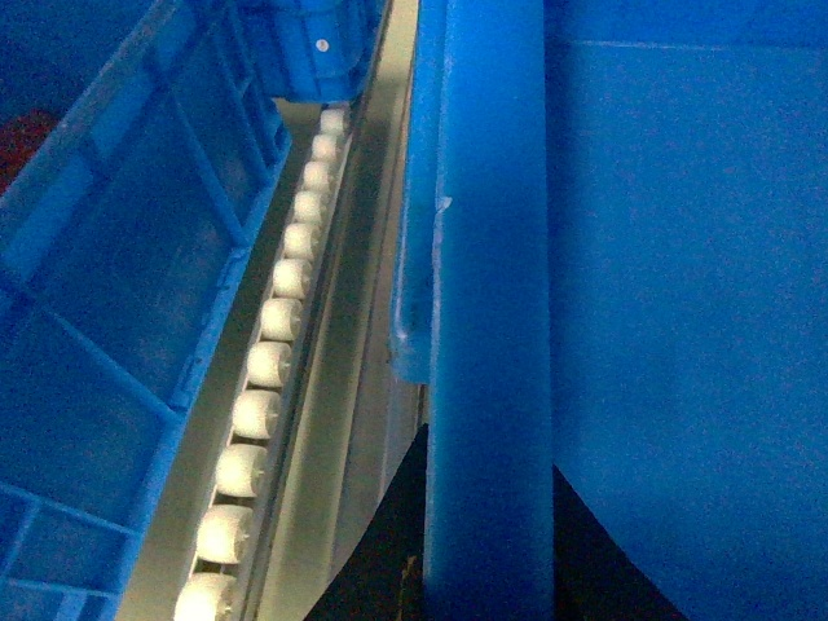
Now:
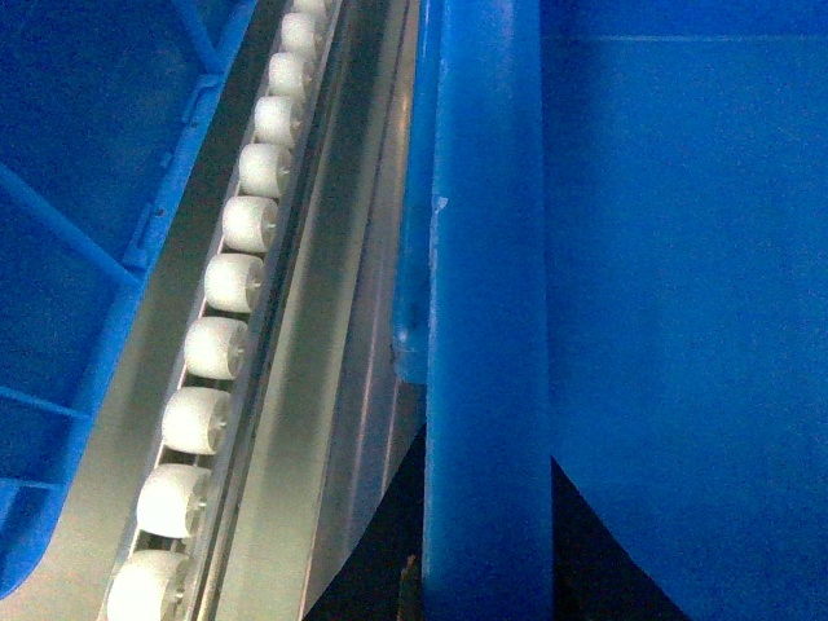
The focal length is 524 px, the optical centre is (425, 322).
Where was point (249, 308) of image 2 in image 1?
[268, 435]
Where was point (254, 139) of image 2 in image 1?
[272, 294]
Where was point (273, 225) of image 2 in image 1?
[288, 365]
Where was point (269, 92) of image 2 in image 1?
[284, 255]
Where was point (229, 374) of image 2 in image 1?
[251, 492]
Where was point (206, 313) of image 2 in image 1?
[233, 441]
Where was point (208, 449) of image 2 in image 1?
[234, 558]
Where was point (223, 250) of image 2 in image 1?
[247, 387]
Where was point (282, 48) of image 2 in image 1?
[294, 219]
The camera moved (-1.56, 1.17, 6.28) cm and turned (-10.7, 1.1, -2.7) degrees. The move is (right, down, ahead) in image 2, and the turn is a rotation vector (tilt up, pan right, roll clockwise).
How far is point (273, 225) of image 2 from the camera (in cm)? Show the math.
In image 1: (288, 365)
Lens distortion: small
With the camera's turn undone = (288, 365) rotated by (10.7, -1.1, 2.7) degrees = (277, 260)
Disparity in y = 260 - 225 = 35 px
Pixels from centre = 260 - 322 = -62 px
Depth = (focal length * move down - pixels from centre * move ahead) / disparity = (524 * 1.17 - (-62) * 6.28) / 35 = (613.08 - (-389.36)) / 35 = 1002.44 / 35 = 28.6 cm
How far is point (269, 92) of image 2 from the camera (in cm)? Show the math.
In image 1: (284, 255)
Lens distortion: small
With the camera's turn undone = (284, 255) rotated by (10.7, -1.1, 2.7) degrees = (272, 144)
Disparity in y = 144 - 92 = 52 px
Pixels from centre = 144 - 322 = -178 px
Depth = (focal length * move down - pixels from centre * move ahead) / disparity = (524 * 1.17 - (-178) * 6.28) / 52 = (613.08 - (-1117.84)) / 52 = 1730.92 / 52 = 33.3 cm
